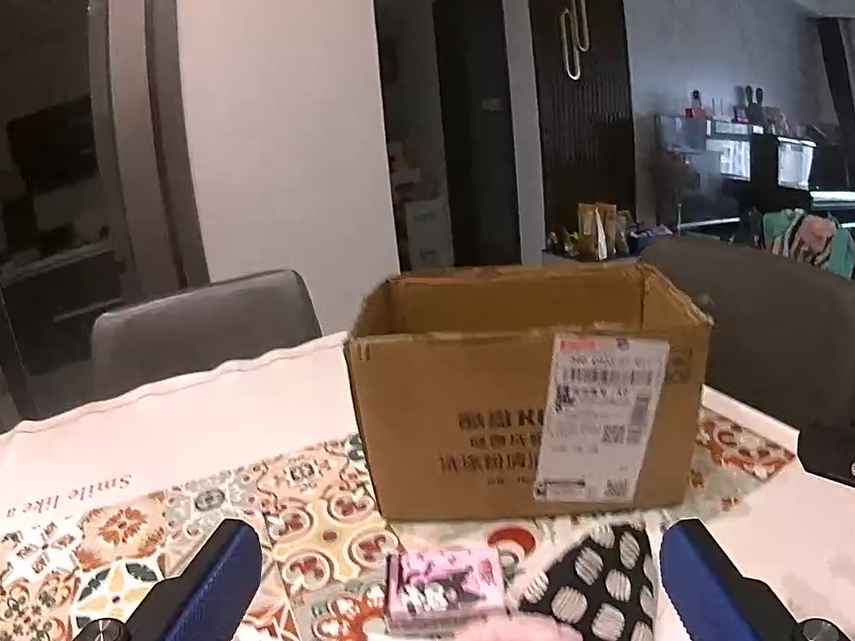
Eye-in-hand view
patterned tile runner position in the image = (39, 585)
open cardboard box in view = true
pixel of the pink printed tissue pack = (446, 585)
